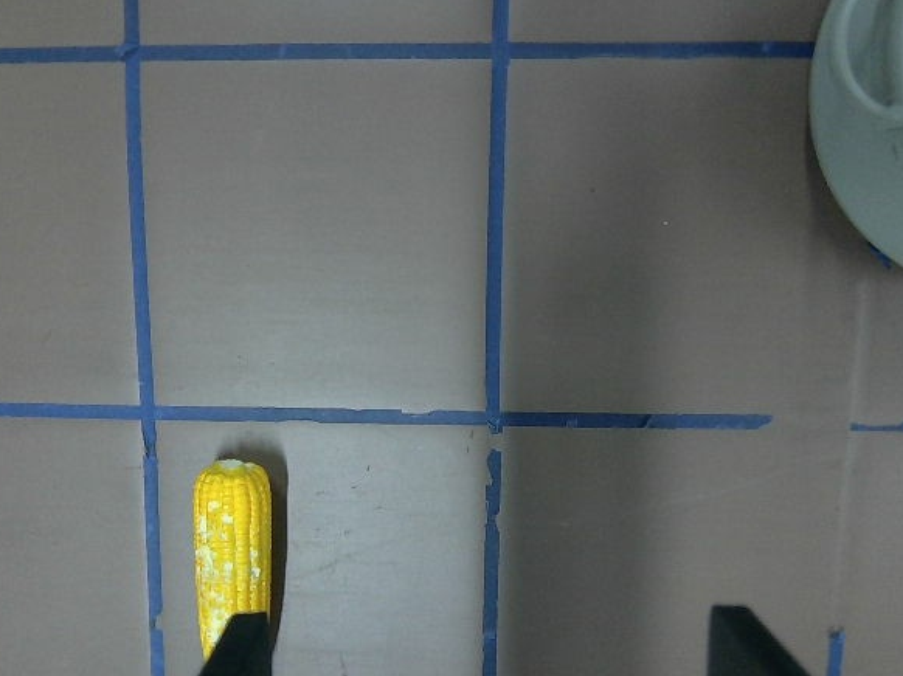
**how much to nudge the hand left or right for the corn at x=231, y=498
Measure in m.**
left: 0.139

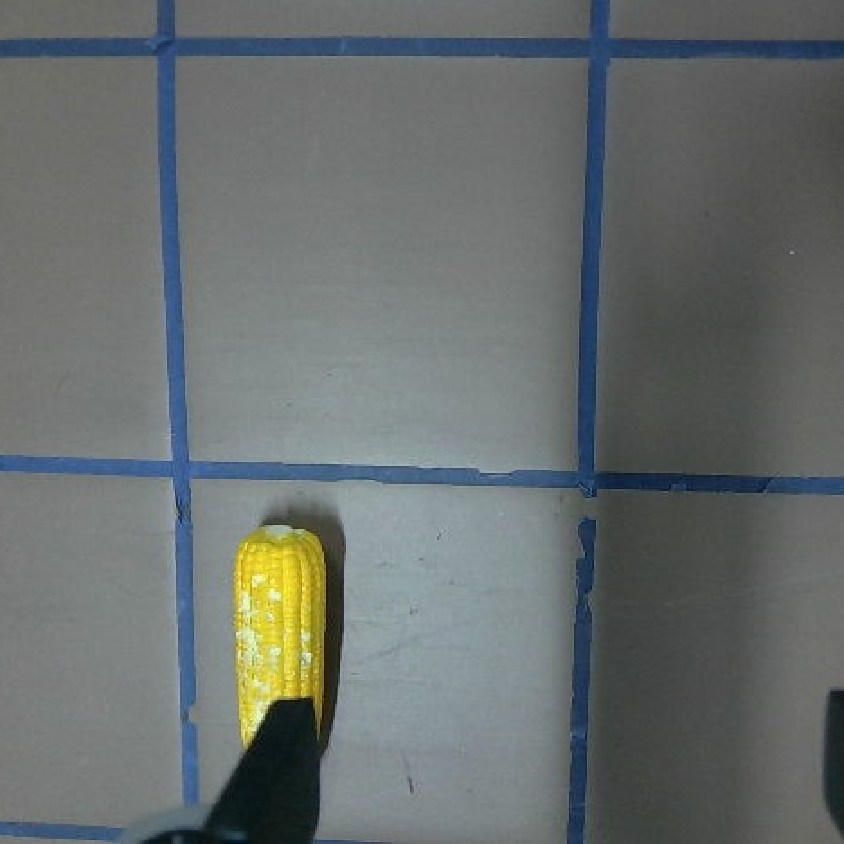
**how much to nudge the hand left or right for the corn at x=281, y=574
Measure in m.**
left: 0.132

